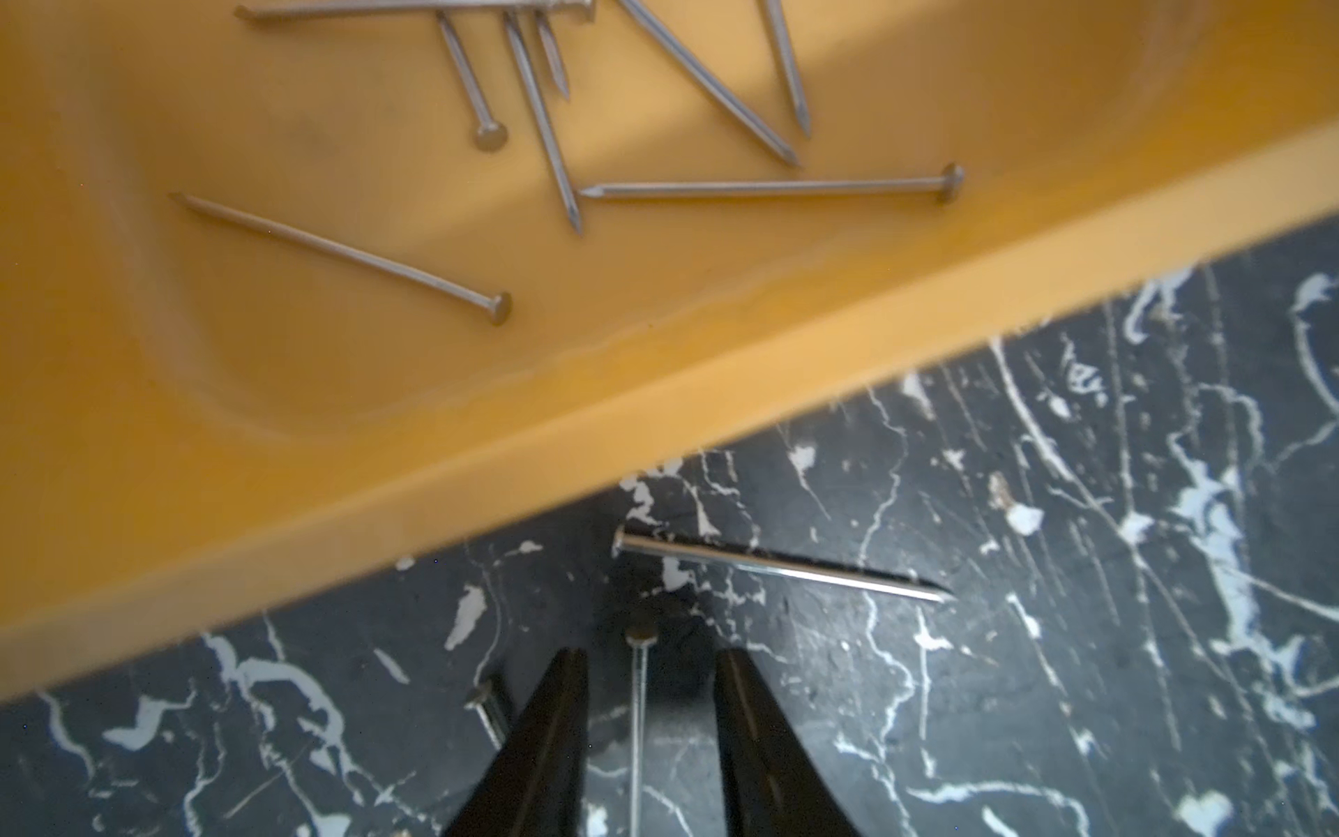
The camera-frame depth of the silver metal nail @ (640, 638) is four inches.
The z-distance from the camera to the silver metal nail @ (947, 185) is four inches.
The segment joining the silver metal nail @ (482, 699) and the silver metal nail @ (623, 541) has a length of two inches.
